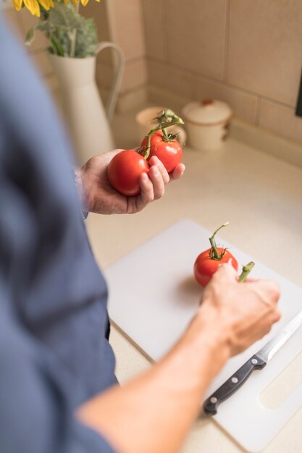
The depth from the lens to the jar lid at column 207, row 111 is 1.5 m.
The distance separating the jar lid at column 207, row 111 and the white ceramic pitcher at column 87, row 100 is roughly 0.3 m.
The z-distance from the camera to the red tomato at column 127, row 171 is 1.1 m.
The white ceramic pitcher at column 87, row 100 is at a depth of 1.4 m.
